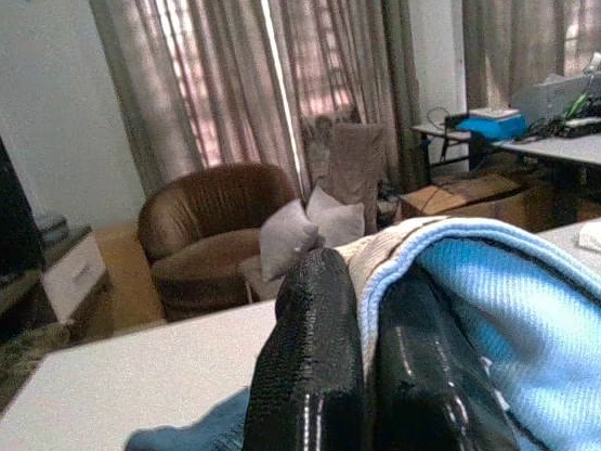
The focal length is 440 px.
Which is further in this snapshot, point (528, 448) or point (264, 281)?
point (264, 281)

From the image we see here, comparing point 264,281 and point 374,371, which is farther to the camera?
point 264,281

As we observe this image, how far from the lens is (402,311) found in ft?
0.221

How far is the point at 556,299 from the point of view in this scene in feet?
0.239

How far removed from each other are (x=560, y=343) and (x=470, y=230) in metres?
0.025

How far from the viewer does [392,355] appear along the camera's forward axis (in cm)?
6.0

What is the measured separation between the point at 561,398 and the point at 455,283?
0.094 feet

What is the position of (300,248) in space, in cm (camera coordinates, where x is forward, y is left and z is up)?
(136.1, -0.1, -7.3)

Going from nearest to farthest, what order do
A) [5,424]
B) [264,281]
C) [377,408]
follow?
1. [377,408]
2. [5,424]
3. [264,281]

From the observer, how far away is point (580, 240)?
0.707 metres

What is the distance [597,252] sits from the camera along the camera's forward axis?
67.7cm

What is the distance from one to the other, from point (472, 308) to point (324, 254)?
0.028 meters

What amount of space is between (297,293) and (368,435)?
0.024 metres

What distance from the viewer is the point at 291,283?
0.076 metres

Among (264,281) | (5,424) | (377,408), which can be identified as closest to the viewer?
(377,408)

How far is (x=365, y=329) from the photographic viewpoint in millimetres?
67

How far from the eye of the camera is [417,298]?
0.232ft

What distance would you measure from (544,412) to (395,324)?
0.037 meters

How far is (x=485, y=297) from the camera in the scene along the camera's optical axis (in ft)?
0.239

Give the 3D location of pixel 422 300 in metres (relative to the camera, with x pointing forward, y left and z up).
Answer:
(0.070, -0.020, -0.012)

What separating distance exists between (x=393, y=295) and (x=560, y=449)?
0.043 m

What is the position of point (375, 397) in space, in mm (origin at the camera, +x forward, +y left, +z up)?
(61, -11, -24)

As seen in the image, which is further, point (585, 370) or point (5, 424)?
point (5, 424)
